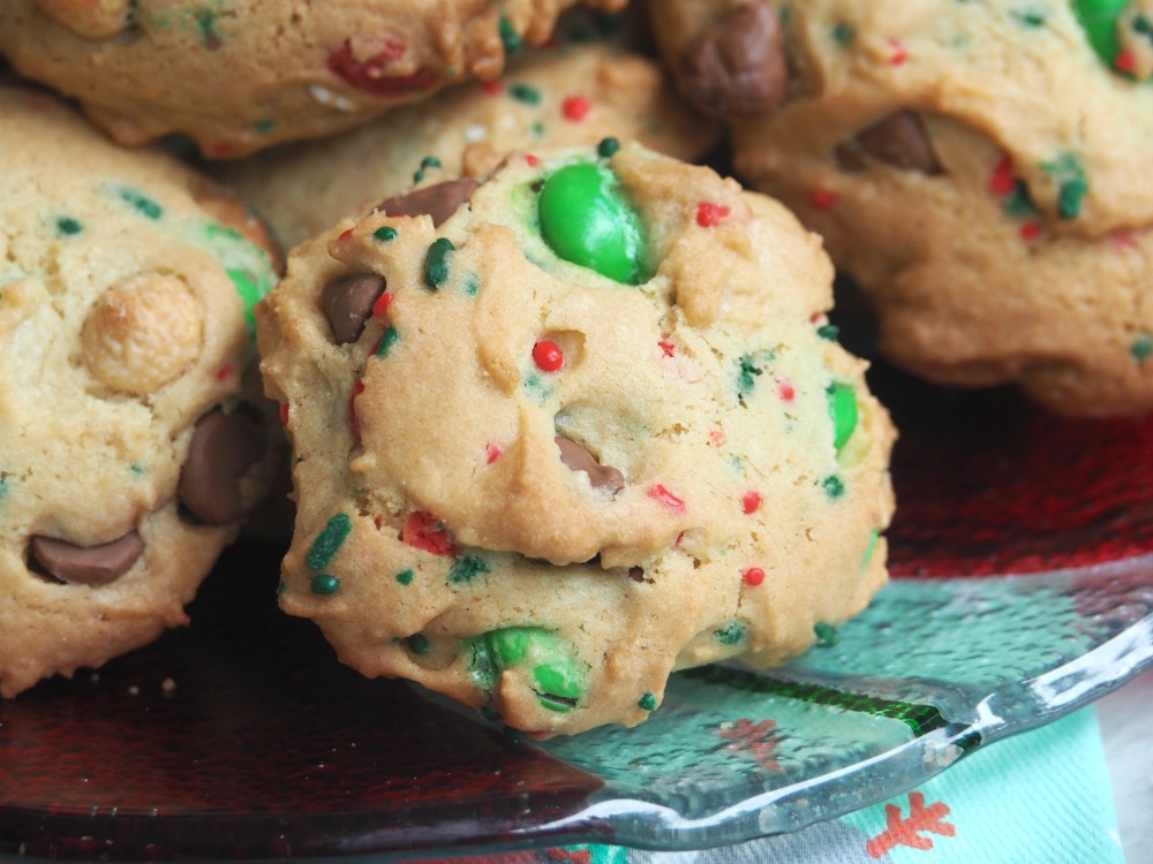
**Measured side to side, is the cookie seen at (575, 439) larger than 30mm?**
yes

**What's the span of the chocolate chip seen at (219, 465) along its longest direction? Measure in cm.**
roughly 1.1cm

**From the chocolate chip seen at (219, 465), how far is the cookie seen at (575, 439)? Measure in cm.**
roughly 3.7cm

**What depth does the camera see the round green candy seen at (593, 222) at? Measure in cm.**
roughly 17.2cm

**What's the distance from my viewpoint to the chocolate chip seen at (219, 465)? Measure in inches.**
roughly 7.0in

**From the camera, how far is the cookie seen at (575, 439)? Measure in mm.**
roughly 165mm

